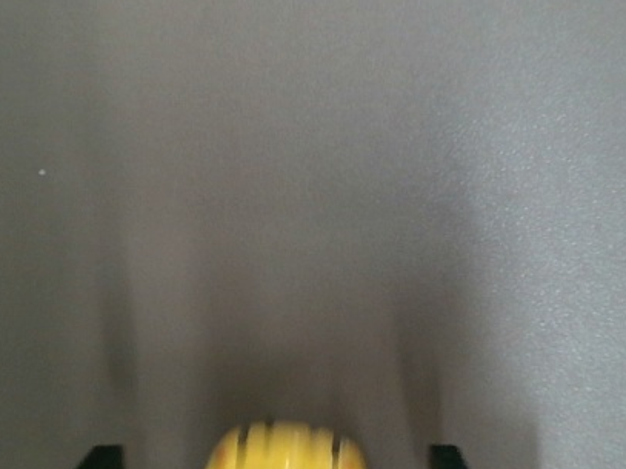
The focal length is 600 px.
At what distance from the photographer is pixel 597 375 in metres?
0.150

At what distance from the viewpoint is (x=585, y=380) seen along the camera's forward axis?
151 millimetres

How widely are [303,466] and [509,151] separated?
0.095m

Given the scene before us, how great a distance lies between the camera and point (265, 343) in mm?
164

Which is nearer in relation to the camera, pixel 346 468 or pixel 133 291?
pixel 346 468

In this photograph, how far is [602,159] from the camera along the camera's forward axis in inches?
5.98

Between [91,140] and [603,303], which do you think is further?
[91,140]

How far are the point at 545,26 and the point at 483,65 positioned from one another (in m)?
0.018

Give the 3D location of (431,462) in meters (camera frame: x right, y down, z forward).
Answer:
(0.029, 0.056, 0.145)

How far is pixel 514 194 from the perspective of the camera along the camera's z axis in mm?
155

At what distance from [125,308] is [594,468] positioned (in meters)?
0.132

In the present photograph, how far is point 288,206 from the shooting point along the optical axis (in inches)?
6.46

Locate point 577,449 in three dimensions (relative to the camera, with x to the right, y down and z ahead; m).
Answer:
(0.067, 0.055, 0.150)

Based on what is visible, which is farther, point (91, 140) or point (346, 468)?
point (91, 140)

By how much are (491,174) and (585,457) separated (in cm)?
7.6

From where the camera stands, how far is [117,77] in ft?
0.568

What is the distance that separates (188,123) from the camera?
0.169m

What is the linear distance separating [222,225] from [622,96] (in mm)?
111

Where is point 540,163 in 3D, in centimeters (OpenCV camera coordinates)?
(5.9, -1.8, 15.4)

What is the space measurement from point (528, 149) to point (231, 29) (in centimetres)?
8.8

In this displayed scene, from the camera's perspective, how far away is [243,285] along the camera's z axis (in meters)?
0.165
